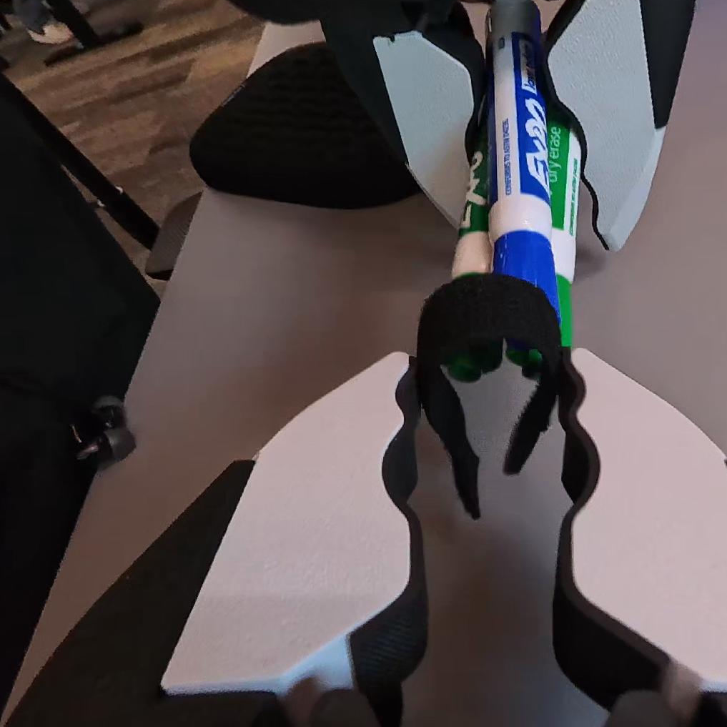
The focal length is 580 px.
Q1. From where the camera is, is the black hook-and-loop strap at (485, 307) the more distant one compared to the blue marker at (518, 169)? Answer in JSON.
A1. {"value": false}

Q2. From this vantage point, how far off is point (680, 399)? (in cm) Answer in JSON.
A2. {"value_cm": 17.3}

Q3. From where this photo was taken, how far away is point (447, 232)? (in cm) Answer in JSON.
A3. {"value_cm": 27.1}

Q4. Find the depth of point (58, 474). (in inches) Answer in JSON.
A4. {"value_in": 10.6}

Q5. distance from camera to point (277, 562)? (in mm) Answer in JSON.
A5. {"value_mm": 79}

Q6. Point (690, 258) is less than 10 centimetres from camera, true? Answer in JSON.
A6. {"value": false}

